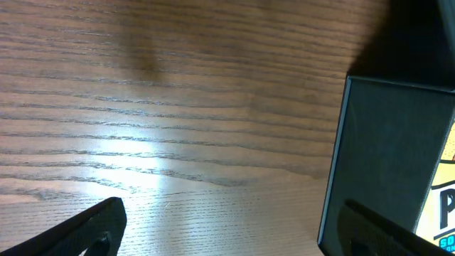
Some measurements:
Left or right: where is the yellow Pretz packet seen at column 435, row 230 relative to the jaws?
right
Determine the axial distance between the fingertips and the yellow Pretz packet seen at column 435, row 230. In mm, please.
approximately 34 mm
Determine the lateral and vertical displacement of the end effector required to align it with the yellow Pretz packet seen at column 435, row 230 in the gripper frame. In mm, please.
right by 134 mm and down by 53 mm
